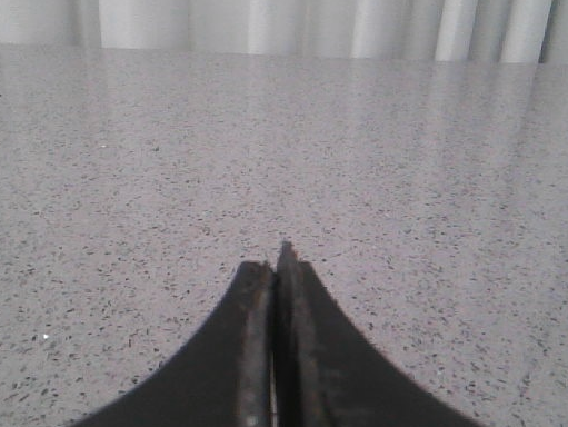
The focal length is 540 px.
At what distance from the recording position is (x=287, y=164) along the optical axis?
37.9 centimetres

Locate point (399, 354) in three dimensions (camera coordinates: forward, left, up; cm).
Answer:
(22.0, -4.5, -5.5)

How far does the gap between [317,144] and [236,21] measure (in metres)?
0.327

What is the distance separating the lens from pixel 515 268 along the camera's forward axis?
0.907 feet

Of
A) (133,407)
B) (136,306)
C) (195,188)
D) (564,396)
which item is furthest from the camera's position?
(195,188)

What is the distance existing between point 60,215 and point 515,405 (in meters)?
0.239

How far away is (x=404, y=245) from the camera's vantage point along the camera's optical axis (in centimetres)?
29.1

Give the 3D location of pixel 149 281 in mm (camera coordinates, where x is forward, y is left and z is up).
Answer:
(253, 62, -31)

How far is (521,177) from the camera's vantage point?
37.4 cm

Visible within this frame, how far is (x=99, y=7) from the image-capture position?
65.5cm

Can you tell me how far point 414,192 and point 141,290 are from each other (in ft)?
0.601

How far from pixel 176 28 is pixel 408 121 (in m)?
0.354

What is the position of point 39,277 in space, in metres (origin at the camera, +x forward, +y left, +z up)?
(0.253, 0.112, -0.029)

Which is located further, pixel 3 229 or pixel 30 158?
pixel 30 158

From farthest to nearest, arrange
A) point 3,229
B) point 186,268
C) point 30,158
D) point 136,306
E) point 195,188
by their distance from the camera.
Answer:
point 30,158 > point 195,188 > point 3,229 > point 186,268 > point 136,306

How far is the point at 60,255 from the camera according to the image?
26.9 cm

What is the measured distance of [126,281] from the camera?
0.252 meters

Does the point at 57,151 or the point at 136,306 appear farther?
the point at 57,151

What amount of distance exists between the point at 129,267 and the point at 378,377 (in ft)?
0.674

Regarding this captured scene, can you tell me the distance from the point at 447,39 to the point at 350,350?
67.2 centimetres

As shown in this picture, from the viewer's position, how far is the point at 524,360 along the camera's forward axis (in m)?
0.221

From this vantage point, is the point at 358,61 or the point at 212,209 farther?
the point at 358,61

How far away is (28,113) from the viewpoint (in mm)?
445
